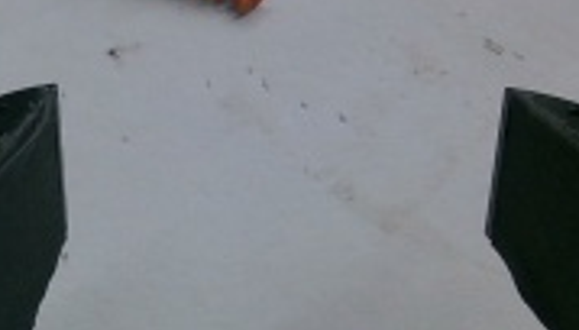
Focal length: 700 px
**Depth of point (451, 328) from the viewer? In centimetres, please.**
20.0 cm.

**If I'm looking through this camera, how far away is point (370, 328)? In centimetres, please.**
19.8 cm.

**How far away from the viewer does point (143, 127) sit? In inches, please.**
9.2 in.

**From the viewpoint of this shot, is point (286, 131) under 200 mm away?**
No.

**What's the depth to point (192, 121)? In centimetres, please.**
23.9 cm.

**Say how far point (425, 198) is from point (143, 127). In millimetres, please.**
94 mm.

